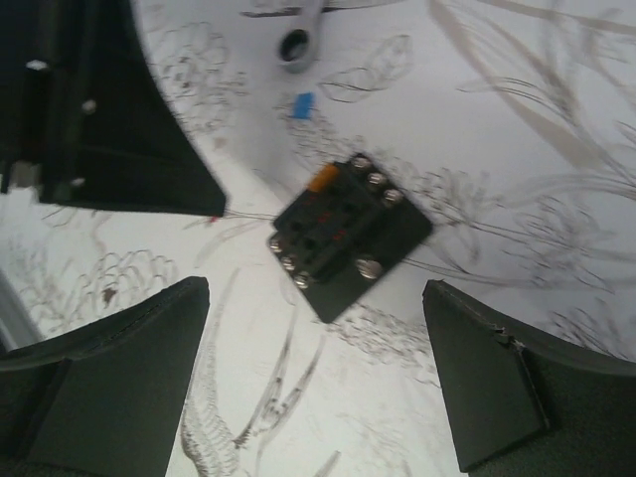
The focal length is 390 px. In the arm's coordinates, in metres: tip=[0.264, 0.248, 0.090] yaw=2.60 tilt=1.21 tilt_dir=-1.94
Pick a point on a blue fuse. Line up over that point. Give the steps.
Blue fuse: pixel (303, 103)
Spot straight below the gripper: (372, 311)
Gap right in the image ≈ -0.042 m
Gap up in the image ≈ 0.147 m
Image right, in the arm's axes = (cos(yaw), sin(yaw)) = (cos(2.60), sin(2.60)) = (-0.857, 0.516)
Image up, in the arm's axes = (-sin(yaw), cos(yaw)) = (-0.516, -0.857)
Move = gap right · image right + gap up · image up = -0.042 · (-0.857, 0.516) + 0.147 · (-0.516, -0.857) = (-0.040, -0.148) m
New position = tip + move = (0.264, 0.248) + (-0.040, -0.148) = (0.224, 0.100) m
Distance to move = √((-0.040)² + (-0.148)²) = 0.153 m
Lined up before moving (within 0.02 m)? 0.153 ≥ 0.02, so no
